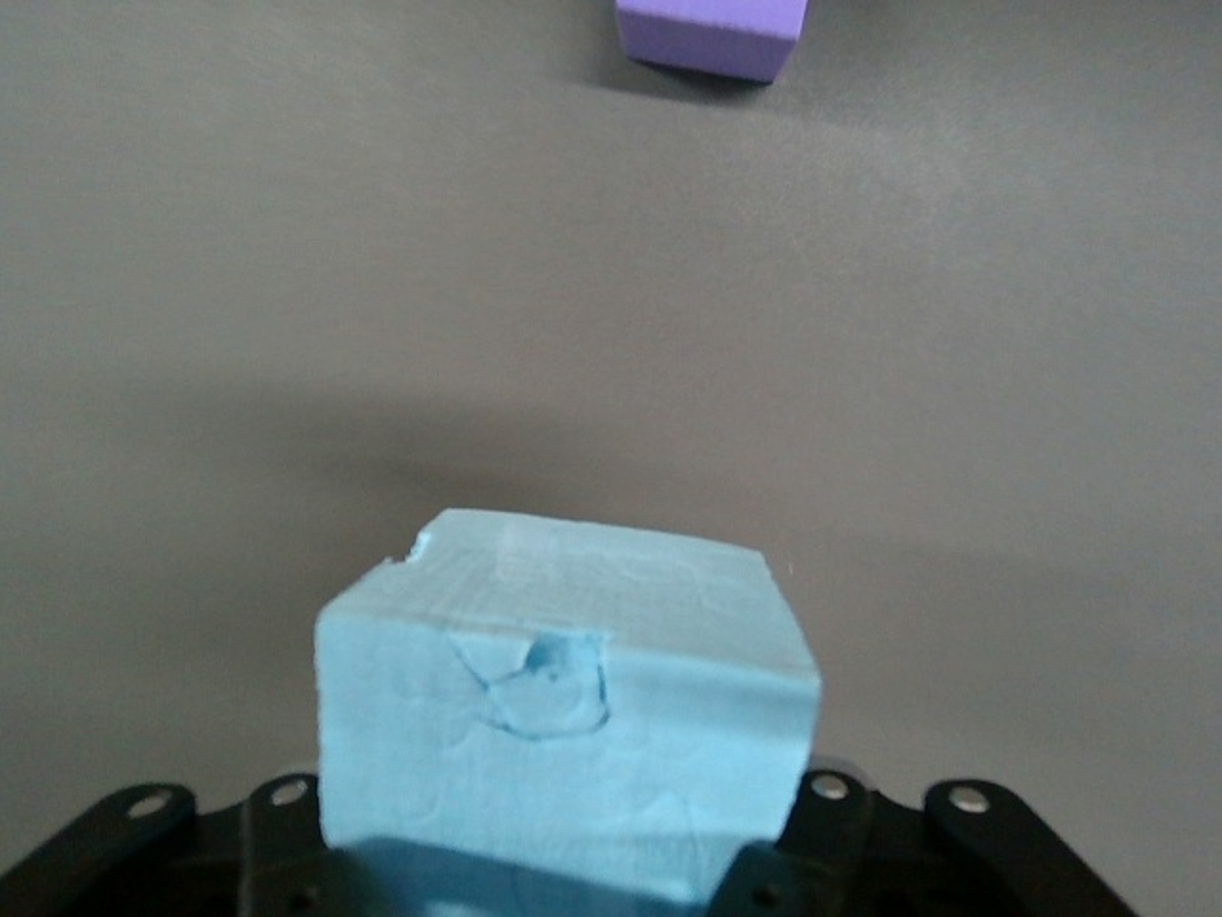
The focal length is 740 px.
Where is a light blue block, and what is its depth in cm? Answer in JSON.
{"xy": [566, 702], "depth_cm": 8.5}
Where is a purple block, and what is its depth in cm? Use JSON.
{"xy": [745, 39], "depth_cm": 25.4}
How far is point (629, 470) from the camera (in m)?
0.339
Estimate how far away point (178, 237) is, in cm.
32.5
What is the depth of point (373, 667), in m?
0.084
